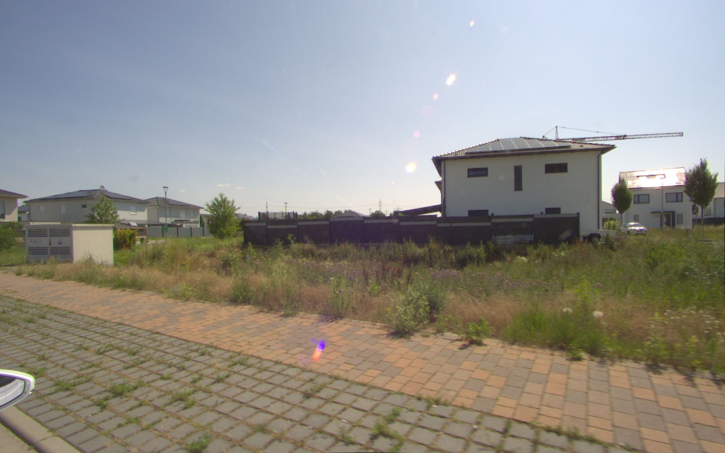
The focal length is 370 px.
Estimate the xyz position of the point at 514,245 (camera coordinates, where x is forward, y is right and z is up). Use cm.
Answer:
(2312, 948, -76)

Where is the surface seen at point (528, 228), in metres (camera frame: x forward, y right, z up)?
(23.16, 10.34, 0.32)

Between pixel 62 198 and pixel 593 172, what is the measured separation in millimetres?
64835

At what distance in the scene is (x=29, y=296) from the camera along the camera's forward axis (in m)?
8.36

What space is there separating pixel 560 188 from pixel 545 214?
6.38 feet

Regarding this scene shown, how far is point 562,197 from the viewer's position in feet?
84.6

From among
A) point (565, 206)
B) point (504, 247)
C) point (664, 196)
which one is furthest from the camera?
point (664, 196)

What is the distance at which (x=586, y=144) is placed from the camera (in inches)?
1018

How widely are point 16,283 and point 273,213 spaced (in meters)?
18.4

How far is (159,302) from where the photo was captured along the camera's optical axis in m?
7.24

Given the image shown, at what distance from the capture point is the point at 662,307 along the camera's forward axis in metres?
5.20

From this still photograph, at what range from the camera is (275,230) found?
27.8 metres

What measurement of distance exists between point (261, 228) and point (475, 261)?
1580 centimetres

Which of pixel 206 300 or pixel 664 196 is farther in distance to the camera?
pixel 664 196

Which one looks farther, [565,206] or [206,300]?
[565,206]

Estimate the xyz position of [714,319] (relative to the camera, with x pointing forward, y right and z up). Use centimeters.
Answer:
(448, 426, -100)

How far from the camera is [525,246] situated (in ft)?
74.6

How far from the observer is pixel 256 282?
8.24 metres

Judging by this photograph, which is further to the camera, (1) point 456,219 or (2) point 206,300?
(1) point 456,219

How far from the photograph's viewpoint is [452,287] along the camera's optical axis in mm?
8002

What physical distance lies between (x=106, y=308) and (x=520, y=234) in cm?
2205

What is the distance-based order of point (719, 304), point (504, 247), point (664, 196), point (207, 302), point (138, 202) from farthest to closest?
point (138, 202)
point (664, 196)
point (504, 247)
point (207, 302)
point (719, 304)

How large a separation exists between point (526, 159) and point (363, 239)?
42.0 ft
